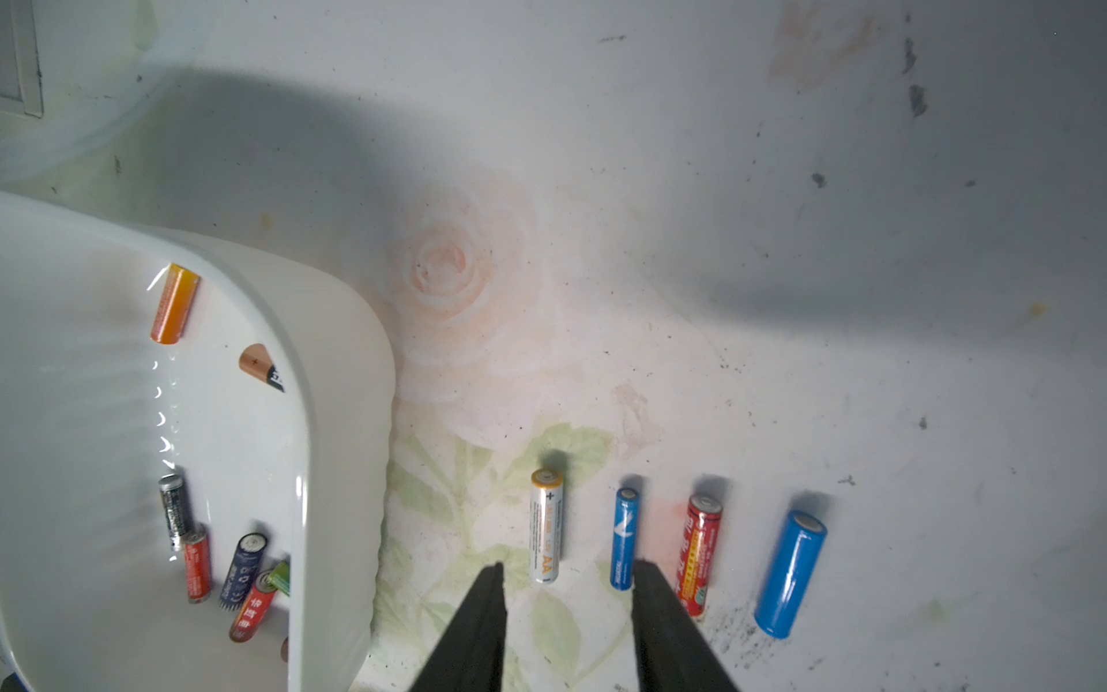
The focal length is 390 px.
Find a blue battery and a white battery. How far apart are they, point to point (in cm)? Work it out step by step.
Blue battery: at (805, 531), depth ≈ 15.1 cm
White battery: at (548, 491), depth ≈ 16.9 cm
Gap in the image plane ≈ 10.1 cm
Depth gap = 16.9 − 15.1 = 1.8 cm
Total distance = √(gap in the image plane² + depth gap²) = √(10.1² + 1.8²) = 10.3 cm
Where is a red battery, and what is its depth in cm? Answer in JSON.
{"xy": [705, 508], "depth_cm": 16.0}
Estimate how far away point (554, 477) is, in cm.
17.4
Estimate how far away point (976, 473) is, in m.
0.144
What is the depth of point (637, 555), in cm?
18.0
